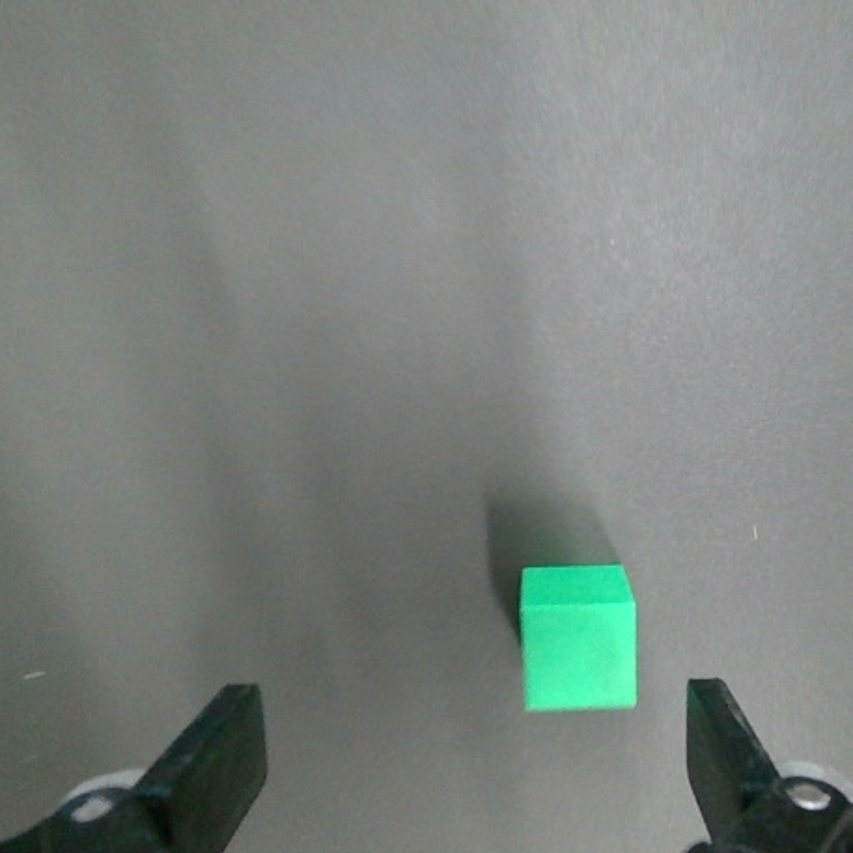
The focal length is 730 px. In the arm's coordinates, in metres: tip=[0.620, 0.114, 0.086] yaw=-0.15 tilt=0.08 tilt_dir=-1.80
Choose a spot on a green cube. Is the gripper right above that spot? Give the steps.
Green cube: pixel (577, 607)
Where the gripper would land: (495, 588)
Offset right in the picture ≈ 0.027 m
Offset up in the picture ≈ 0.006 m (measured in the arm's xy plane; from this camera angle, the point appears below the landing spot)
Picture right, in the arm's axes = (cos(yaw), sin(yaw)) = (cos(-0.15), sin(-0.15)) = (0.989, -0.149)
Picture up, in the arm's axes = (-sin(yaw), cos(yaw)) = (0.149, 0.989)
Move = offset right * picture right + offset up * picture up = 0.027 * (0.989, -0.149) + 0.006 * (0.149, 0.989) = (0.028, 0.002) m
New position = tip + move = (0.620, 0.114) + (0.028, 0.002) = (0.648, 0.116) m
Length of the move = sqrt(0.028^2 + 0.002^2) = 0.028 m
Lined up (within 0.02 m)? 0.028 >= 0.02, so no
